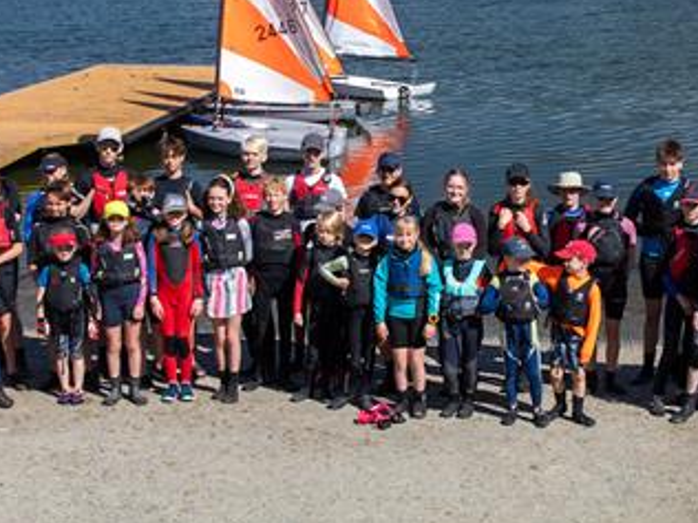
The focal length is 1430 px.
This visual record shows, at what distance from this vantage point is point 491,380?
1175 centimetres

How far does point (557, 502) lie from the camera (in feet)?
30.4

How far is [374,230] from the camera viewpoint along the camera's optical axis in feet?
35.9

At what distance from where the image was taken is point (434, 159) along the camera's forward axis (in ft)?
86.0

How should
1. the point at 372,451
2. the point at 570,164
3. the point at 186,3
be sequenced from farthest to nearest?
the point at 186,3 > the point at 570,164 > the point at 372,451

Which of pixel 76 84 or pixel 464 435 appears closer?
pixel 464 435

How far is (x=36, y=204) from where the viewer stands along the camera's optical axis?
1135 cm

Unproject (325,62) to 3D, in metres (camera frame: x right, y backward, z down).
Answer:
(-0.42, -26.95, -3.73)

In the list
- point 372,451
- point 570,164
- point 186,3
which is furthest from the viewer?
point 186,3

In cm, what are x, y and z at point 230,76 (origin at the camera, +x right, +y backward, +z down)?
(-208, -2572, -330)

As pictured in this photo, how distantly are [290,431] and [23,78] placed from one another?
1122 inches

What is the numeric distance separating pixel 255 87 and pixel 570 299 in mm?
15994

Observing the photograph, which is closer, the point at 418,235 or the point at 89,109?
the point at 418,235

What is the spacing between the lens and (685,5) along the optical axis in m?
49.4

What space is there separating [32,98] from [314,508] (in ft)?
71.5

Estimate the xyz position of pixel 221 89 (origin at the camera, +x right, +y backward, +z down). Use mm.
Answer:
(-2224, -25627, -3050)

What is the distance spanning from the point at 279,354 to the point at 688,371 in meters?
3.29

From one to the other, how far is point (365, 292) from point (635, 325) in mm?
4163

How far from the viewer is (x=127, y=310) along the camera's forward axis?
36.4ft

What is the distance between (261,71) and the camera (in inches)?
1010

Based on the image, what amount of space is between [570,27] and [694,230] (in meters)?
34.9

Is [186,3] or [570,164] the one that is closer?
[570,164]

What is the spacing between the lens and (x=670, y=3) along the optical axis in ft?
165
